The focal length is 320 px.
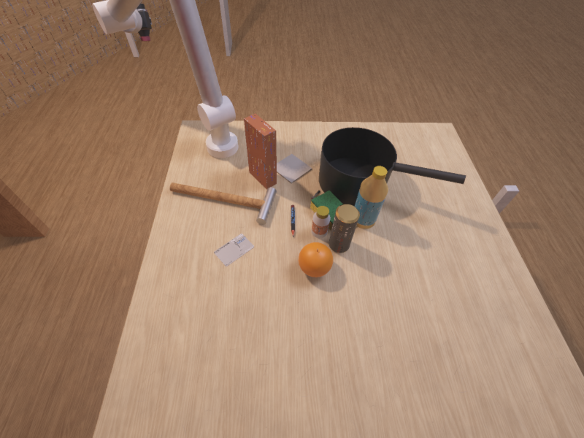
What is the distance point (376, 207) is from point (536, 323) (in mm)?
428

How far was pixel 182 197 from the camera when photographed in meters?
0.894

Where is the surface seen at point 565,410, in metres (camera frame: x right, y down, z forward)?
(0.517, 0.362, 0.611)

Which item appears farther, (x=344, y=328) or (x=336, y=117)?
(x=336, y=117)

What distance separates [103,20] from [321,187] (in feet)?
2.407

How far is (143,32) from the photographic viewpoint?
1084mm

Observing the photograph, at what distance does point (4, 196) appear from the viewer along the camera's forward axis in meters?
1.589

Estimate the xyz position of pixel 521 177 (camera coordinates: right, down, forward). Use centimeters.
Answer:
(163.2, -29.8, 229.8)

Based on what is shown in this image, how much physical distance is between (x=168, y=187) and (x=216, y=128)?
0.217 meters

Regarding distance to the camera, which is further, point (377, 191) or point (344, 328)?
point (377, 191)

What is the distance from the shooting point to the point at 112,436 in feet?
1.854

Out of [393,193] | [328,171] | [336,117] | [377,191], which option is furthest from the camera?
[336,117]

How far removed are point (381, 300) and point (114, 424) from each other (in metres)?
0.570

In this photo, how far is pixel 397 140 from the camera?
3.510 ft

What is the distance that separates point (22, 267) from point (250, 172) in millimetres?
1614

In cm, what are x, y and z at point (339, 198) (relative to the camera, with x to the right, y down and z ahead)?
(12.9, -5.5, 88.7)

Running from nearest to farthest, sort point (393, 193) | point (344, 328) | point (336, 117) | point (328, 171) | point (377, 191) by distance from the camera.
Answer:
point (344, 328) → point (377, 191) → point (328, 171) → point (393, 193) → point (336, 117)

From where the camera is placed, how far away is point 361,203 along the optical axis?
2.577 ft

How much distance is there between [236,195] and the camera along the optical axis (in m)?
0.873

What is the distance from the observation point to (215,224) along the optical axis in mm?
843

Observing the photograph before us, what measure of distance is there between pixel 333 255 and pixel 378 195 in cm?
18.1

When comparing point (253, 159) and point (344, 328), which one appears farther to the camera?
point (253, 159)

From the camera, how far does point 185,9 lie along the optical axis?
73.7 cm
